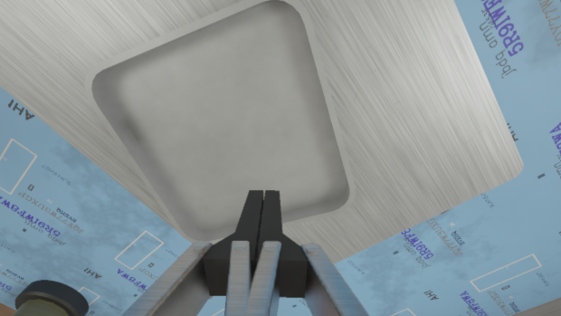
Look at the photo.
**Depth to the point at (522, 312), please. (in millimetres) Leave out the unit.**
405

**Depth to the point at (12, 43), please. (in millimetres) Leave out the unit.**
220

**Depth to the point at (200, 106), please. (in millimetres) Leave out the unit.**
235

